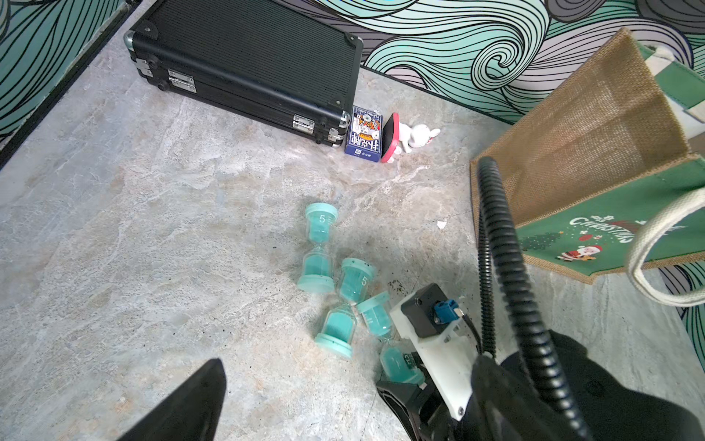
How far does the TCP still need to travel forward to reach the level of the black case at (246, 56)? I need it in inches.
Roughly 13.7in.
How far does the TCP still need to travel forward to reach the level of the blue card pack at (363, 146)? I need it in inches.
Roughly 13.9in.
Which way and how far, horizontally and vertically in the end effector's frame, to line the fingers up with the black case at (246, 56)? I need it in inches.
5.6in left, 5.1in up.
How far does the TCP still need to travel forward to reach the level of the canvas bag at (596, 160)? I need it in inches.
Roughly 8.7in.
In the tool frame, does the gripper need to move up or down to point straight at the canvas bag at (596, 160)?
Up.
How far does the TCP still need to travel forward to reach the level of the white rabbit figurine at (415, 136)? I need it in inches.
Roughly 15.3in.
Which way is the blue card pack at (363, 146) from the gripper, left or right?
Right.
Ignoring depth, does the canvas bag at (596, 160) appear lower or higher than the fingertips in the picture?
Higher.
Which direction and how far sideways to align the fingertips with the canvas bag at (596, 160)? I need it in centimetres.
28.5cm right.
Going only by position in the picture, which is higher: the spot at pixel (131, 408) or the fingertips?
The fingertips.
